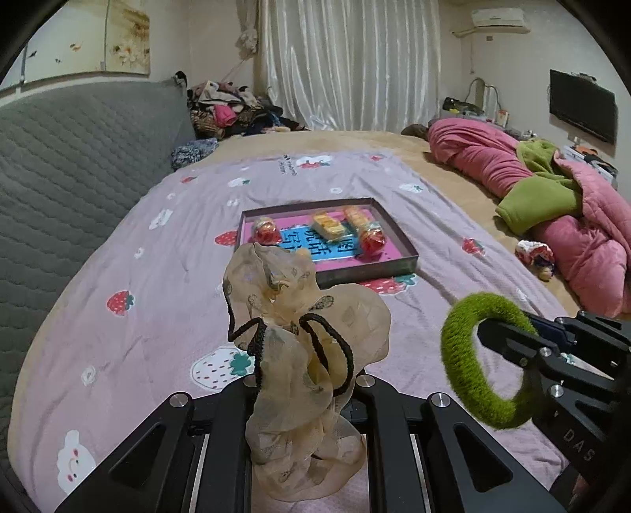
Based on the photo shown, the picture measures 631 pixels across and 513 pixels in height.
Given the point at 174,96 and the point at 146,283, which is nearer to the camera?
the point at 146,283

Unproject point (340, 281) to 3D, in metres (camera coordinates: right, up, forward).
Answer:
(0.046, -0.016, 0.378)

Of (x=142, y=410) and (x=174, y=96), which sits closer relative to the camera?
(x=142, y=410)

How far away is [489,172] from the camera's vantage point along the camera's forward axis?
2.106ft

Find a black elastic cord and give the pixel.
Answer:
[335,355]

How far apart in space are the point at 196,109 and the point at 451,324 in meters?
2.050

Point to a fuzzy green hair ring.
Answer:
(469, 355)

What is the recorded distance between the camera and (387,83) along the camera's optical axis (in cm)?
208.9

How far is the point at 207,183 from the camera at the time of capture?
28.08 inches

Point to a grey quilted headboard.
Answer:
[79,158]

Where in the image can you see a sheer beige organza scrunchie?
(300,355)

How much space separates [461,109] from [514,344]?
3.371 meters

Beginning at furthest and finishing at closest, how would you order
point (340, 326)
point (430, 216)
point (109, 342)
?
point (430, 216), point (109, 342), point (340, 326)

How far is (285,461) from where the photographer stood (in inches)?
2.16

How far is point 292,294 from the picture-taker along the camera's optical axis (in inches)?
3.67

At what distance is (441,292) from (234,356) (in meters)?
0.316

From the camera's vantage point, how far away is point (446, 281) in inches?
14.12

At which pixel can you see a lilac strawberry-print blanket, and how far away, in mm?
[158, 276], 390 mm

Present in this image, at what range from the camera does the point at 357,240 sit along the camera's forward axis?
0.465 m

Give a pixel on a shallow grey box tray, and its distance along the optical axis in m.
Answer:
(398, 264), 0.380 m

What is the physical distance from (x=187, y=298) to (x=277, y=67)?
8.503ft

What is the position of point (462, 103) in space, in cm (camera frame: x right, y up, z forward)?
(196.0, 216.8, 213.8)

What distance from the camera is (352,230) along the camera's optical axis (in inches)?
19.29
